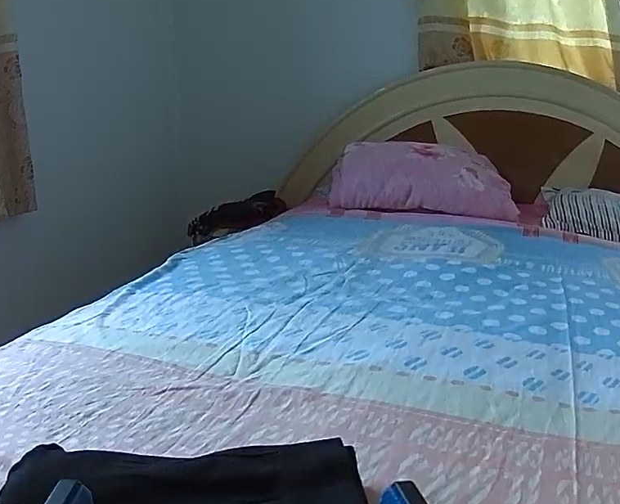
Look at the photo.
Seen from the camera, the spot at (475, 131) lies at a depth of 1.80 meters.
The picture puts the spot at (587, 172) at a depth of 1.67 meters.
The camera is separated from the spot at (608, 346) by 0.64 meters.
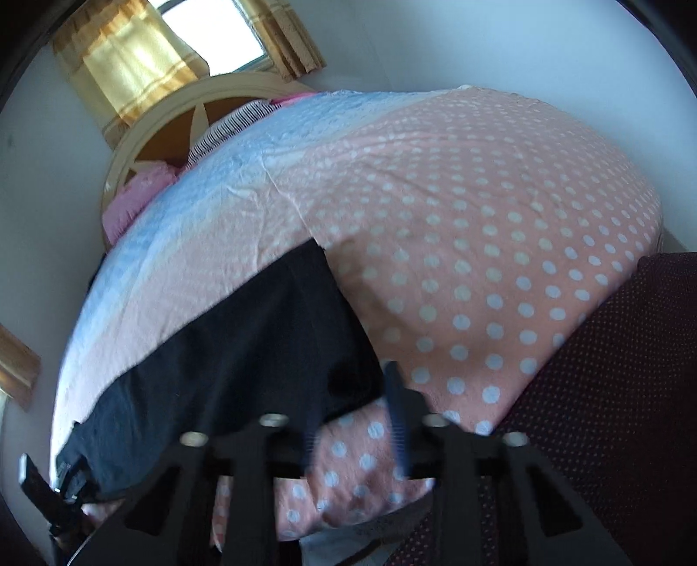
Seen from the camera, the spot at (419, 513) lies at a depth of 0.11 meters.
The picture puts the spot at (410, 241) at a depth of 0.18 meters.
The camera is separated from the spot at (458, 117) by 0.27 meters.
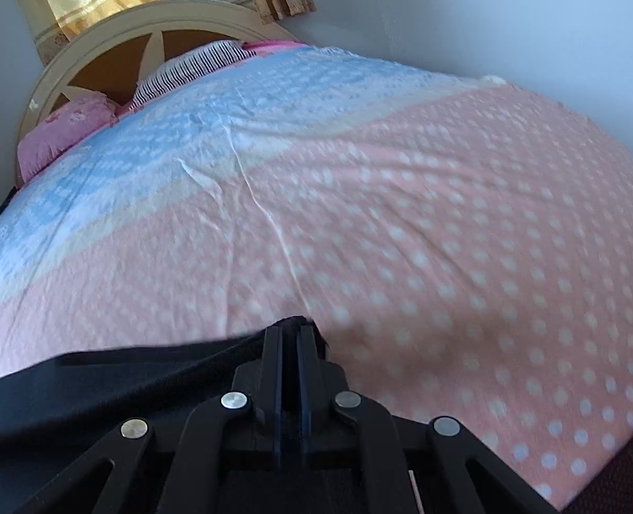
Seen from the camera, the spot at (275, 182) lies at a depth of 0.35 meters.
The picture puts the spot at (52, 197) at a depth of 0.67 meters.
The camera is separated from the spot at (262, 255) by 0.26 meters.
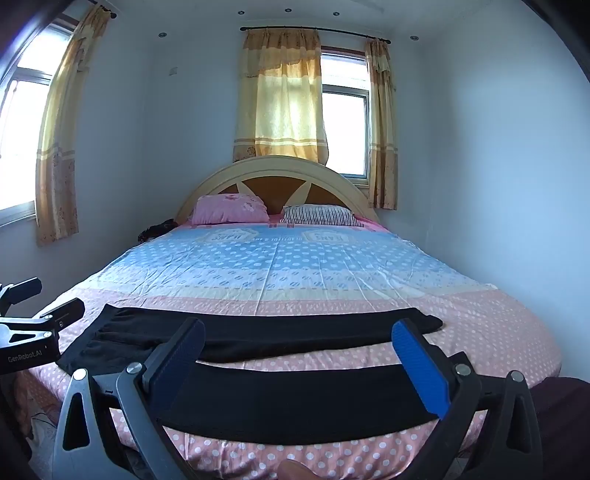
Seen from the camera, the spot at (470, 326) lies at a depth of 0.41 meters.
The picture puts the spot at (202, 165) at a depth of 1.90 meters.
The camera is separated from the spot at (430, 422) by 0.22 meters.
